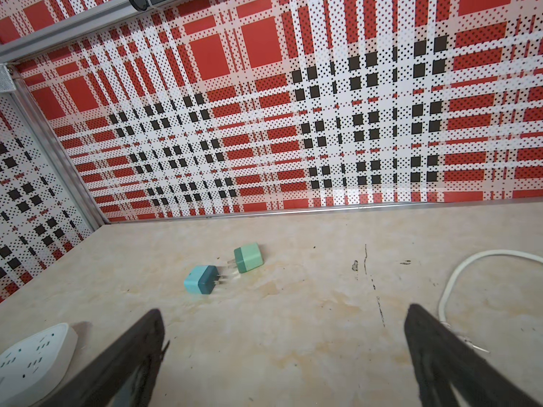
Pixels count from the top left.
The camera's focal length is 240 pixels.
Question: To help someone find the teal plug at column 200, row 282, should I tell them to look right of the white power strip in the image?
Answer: yes

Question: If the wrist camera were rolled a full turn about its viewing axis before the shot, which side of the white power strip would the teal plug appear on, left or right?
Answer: right

